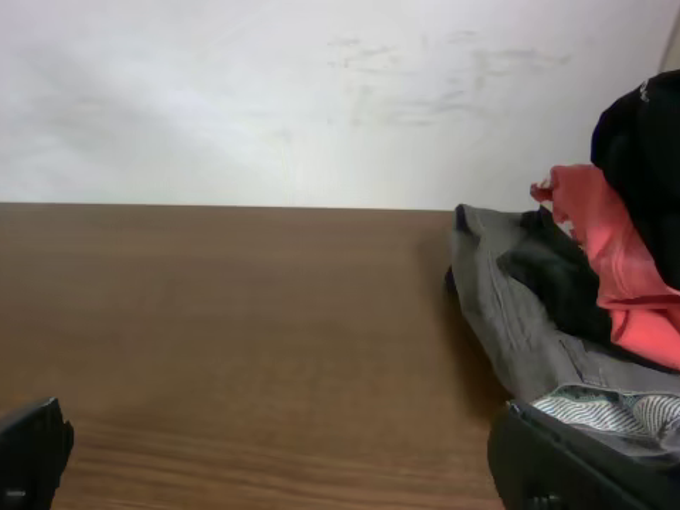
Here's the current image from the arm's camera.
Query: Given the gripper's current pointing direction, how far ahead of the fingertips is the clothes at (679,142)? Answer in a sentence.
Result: Projected onto the approach axis, the distance from the fingertips to the clothes at (679,142) comes to 8.1 inches.
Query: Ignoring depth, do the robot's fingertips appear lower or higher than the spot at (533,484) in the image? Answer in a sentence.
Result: In the image, the robot's fingertips appear higher than the spot at (533,484).
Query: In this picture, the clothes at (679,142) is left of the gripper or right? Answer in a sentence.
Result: Relative to my fingers, the clothes at (679,142) is on my right.
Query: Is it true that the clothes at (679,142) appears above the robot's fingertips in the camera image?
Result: Yes.
